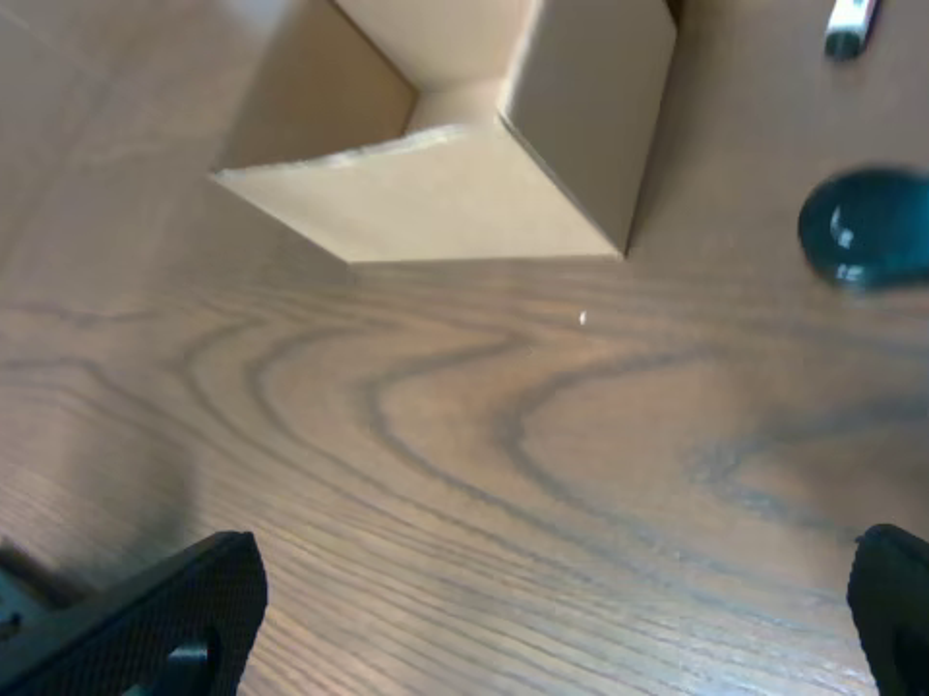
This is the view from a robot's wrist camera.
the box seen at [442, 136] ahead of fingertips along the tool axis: 16.1 cm
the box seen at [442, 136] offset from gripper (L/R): left 3.9 cm
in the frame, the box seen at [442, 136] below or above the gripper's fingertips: above
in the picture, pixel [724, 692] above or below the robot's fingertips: below
